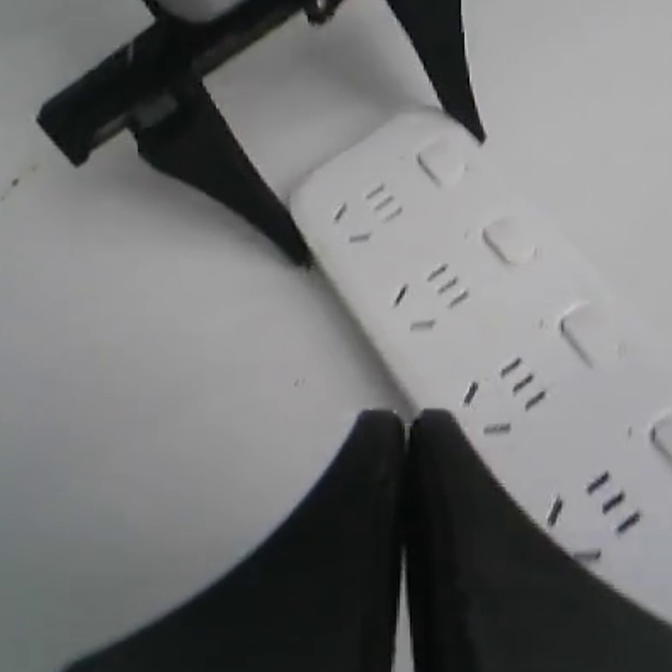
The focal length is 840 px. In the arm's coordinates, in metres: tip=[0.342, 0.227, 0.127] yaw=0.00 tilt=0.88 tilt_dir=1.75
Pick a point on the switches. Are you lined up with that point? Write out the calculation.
Switches: pixel (587, 334)
Spot straight below the gripper: (491, 636)
Error right in the picture ≈ 0.036 m
Error up in the picture ≈ 0.082 m
Picture right, in the arm's axes = (cos(yaw), sin(yaw)) = (cos(0.00), sin(0.00)) = (1.000, 0.000)
Picture up, in the arm's axes = (-sin(yaw), cos(yaw)) = (0.000, 1.000)
Move = error right × picture right + error up × picture up = 0.036 × (1.000, 0.000) + 0.082 × (0.000, 1.000) = (0.036, 0.082) m
Goal = tip + move = (0.342, 0.227) + (0.036, 0.082) = (0.378, 0.309) m
Distance to move = √(0.036² + 0.082²) = 0.090 m
Lined up (within 0.02 m)? 0.090 ≥ 0.02, so no
